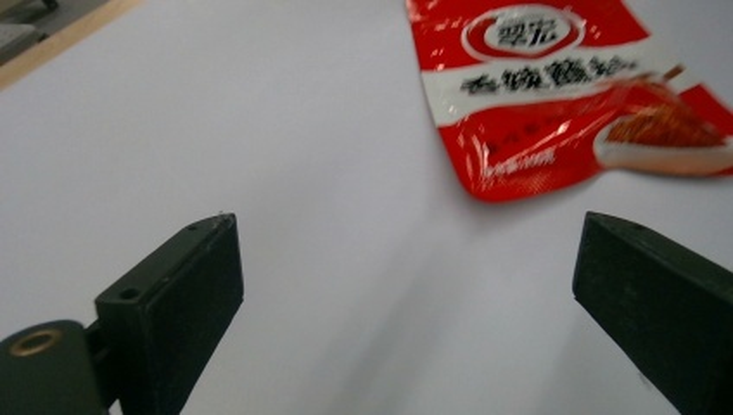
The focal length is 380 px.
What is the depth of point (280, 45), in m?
0.301
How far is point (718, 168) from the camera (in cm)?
18.5
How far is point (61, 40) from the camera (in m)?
0.383
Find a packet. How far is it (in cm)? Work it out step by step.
Position in the image: (564, 101)
Edges: (429, 103), (688, 73)
Span in pixels = √((688 - 429)² + (103 - 73)²) = 261 px
Actual span ≈ 15.4 cm
Depth = focal length × actual span / span in pixels = 380 × 15.4 / 261 = 22.4 cm
